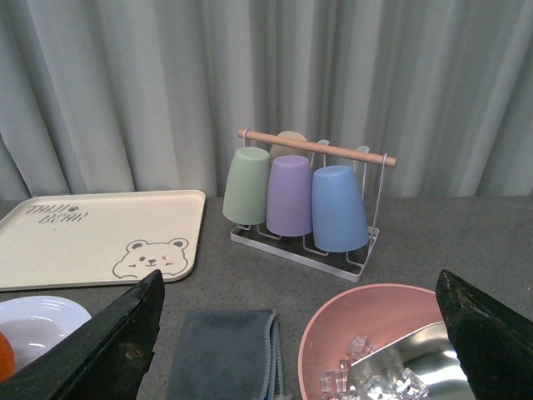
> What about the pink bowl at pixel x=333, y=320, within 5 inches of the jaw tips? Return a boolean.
false
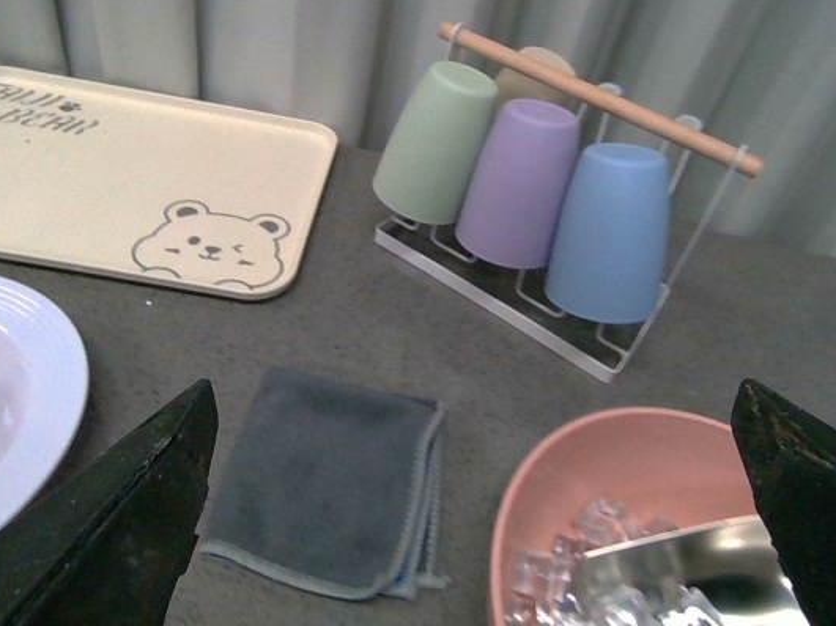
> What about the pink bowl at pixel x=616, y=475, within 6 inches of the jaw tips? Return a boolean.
false
